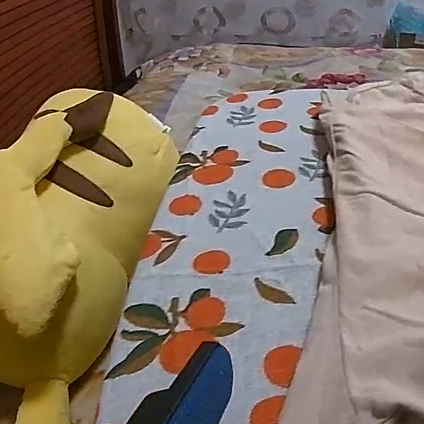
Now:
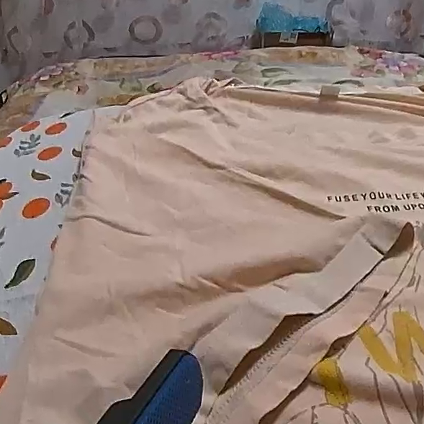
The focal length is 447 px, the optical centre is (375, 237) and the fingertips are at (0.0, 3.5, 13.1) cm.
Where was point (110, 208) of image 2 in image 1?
[387, 186]
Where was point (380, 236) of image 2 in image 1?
out of view
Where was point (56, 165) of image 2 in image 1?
[286, 139]
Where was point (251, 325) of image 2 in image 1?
out of view
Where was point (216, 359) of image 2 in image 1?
out of view
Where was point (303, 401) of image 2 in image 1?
out of view
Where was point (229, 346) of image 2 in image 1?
out of view
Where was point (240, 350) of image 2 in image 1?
out of view
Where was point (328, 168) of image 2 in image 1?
out of view
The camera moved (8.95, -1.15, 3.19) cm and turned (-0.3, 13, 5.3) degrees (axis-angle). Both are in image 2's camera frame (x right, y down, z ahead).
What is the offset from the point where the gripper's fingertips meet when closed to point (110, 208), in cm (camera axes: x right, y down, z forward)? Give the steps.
In image 1: (387, 186)
Lens distortion: too large to triangulate
Depth by eye ≈ 21.0 cm
Right of the camera ≈ -14.3 cm
Down from the camera ≈ -1.5 cm
Offset = (right, down, depth) - fingertips = (-14.3, -1.5, 21.0) - (0.0, 3.5, 13.1) = (-14.3, -5.0, 7.9) cm
Is that point where the fingertips would close? no
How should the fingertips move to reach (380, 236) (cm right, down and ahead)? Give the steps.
In image 1: out of view, so can't triangulate
Depth by eye ≈ 23.2 cm
Right of the camera = (x - centre x) · depth / focal length = (380 - 375) · 23.2 / 447 = 0.3 cm
Down from the camera = (y - centre y) · depth / focal length = (236 - 237) · 23.2 / 447 = -0.1 cm
Offset = (right, down, depth) - fingertips = (0.3, -0.1, 23.2) - (0.0, 3.5, 13.1) = (0.3, -3.6, 10.1) cm
Is that point where the fingertips would close? no
